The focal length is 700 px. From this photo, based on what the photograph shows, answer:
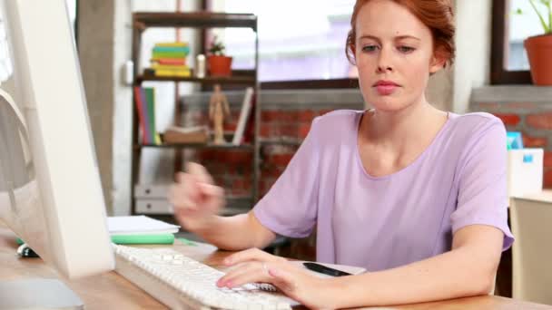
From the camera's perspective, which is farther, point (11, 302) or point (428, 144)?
point (428, 144)

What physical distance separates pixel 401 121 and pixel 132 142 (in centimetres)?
263

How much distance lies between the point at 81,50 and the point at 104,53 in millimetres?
203

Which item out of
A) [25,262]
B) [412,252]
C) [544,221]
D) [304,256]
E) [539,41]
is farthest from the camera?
[304,256]

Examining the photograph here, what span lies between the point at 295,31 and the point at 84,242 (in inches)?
143

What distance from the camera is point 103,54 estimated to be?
161 inches

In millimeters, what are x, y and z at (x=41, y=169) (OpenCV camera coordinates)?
(-193, 12, 580)

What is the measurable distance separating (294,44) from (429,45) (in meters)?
2.77

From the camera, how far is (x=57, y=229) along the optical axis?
1.91ft

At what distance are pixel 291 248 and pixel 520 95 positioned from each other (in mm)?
1450

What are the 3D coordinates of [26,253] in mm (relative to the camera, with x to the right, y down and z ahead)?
(-444, 176, 1255)

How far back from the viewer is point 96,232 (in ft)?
1.98

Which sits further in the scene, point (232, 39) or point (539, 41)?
point (232, 39)

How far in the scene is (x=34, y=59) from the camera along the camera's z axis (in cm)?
56

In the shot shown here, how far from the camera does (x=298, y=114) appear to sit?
3900 mm

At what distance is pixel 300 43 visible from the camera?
4125mm

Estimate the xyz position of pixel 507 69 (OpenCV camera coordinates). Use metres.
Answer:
(1.07, -0.40, 3.25)

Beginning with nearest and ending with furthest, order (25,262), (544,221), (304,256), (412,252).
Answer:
(25,262) → (412,252) → (544,221) → (304,256)

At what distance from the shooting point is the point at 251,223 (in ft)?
5.06

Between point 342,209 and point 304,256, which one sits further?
point 304,256

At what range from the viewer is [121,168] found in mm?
4152

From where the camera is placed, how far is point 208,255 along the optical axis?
4.54 ft

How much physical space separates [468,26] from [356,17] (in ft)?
5.98
